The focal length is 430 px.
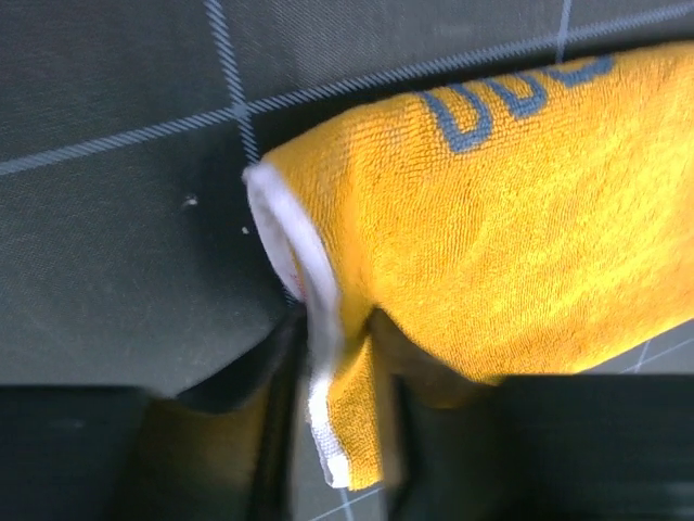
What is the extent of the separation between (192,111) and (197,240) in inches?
1.46

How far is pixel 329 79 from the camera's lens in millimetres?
116

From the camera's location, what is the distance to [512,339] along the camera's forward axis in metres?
0.177

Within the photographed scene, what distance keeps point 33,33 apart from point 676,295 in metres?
0.263

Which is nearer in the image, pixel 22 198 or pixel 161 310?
pixel 22 198

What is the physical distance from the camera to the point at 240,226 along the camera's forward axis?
5.08 inches

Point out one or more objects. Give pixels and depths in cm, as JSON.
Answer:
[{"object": "white hem", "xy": [326, 370], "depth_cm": 13.1}]

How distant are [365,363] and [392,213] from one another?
5.5 centimetres

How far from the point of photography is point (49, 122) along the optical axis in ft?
0.323

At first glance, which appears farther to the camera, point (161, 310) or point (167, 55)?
point (161, 310)

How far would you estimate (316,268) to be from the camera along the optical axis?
0.358 ft

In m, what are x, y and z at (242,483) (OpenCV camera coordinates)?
(-0.015, 0.032, 0.061)

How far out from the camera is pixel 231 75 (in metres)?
0.107

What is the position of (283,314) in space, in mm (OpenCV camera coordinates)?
(-23, 18, 152)

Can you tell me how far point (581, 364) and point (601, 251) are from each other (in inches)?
2.19

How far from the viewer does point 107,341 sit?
13.2 centimetres

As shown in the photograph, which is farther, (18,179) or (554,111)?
(554,111)

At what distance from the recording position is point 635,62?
0.135 metres
